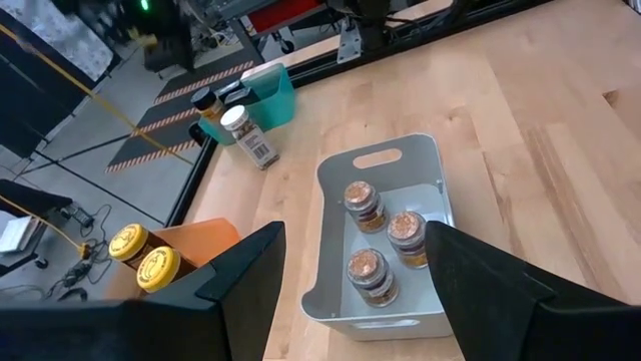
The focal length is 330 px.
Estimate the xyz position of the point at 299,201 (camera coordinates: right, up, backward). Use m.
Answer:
(-0.034, -0.026, -0.481)

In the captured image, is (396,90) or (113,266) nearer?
(396,90)

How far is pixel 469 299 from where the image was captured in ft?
0.26

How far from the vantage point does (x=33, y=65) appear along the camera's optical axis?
4.30 m

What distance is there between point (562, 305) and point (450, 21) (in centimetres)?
63.1

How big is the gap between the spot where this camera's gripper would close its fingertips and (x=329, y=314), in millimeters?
233

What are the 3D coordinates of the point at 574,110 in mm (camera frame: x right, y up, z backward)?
(298, 86, -381)

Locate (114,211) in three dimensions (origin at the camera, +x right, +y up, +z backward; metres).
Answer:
(-1.606, -0.211, -2.482)

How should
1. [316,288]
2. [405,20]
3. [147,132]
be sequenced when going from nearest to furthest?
[316,288] → [405,20] → [147,132]

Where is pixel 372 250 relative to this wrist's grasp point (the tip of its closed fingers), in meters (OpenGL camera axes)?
(0.037, -0.044, -0.201)

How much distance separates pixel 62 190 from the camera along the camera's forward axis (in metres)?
3.17

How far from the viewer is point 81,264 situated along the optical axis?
2184 millimetres

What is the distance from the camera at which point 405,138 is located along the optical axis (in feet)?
1.17

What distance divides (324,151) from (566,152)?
320mm

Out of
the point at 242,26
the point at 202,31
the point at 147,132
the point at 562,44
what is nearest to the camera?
the point at 562,44

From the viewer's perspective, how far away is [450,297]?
8.9 centimetres

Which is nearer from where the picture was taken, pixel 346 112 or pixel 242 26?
pixel 346 112

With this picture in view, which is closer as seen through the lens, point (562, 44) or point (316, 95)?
point (562, 44)

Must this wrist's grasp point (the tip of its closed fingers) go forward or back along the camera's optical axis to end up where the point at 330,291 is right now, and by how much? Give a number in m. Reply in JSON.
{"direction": "forward", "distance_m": 0.223}

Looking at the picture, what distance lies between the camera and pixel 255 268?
7.7 centimetres

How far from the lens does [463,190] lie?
1.235ft

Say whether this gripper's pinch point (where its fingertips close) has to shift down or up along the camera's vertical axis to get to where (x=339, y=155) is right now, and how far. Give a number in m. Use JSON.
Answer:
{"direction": "up", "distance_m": 0.052}

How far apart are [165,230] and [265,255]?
0.43 metres

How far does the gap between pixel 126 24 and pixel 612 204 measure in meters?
0.62

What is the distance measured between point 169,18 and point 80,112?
547.3 centimetres

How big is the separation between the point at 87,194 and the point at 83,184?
0.789 ft

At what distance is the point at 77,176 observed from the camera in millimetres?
3219
